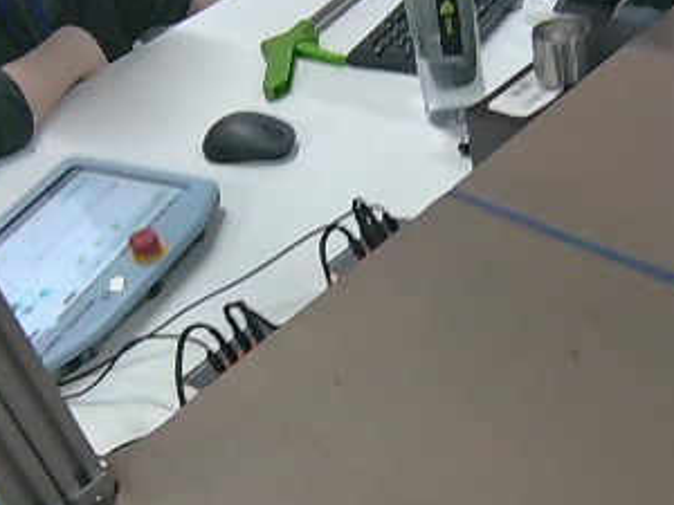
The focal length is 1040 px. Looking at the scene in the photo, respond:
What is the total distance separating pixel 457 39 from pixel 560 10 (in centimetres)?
24.1

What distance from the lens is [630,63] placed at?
3.189 ft

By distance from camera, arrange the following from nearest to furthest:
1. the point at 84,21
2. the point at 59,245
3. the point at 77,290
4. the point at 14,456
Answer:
the point at 14,456 → the point at 77,290 → the point at 59,245 → the point at 84,21

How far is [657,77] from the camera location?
94.5cm

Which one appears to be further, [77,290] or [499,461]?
[77,290]

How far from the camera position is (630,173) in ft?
2.753

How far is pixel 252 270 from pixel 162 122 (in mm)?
335

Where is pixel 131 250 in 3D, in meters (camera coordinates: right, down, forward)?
(-0.196, -0.001, 1.018)

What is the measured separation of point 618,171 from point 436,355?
244 millimetres

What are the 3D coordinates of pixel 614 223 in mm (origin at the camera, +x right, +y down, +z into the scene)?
(213, -23, 795)

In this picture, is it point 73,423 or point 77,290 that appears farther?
point 77,290

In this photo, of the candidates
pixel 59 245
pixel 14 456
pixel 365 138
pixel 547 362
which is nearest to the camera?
pixel 14 456

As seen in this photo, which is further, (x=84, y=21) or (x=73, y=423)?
(x=84, y=21)

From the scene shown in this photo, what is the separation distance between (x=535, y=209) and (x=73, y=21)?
0.790 meters

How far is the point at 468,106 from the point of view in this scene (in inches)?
41.15

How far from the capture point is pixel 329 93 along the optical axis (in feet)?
4.093

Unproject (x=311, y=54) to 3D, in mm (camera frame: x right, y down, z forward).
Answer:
(-31, -243, 1311)

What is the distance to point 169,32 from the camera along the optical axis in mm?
1458

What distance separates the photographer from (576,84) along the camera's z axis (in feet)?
3.155

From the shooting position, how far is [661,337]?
69.3cm

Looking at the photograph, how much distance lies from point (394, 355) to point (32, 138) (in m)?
0.722

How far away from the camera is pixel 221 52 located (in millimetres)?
1379

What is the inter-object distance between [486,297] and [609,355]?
4.22 inches
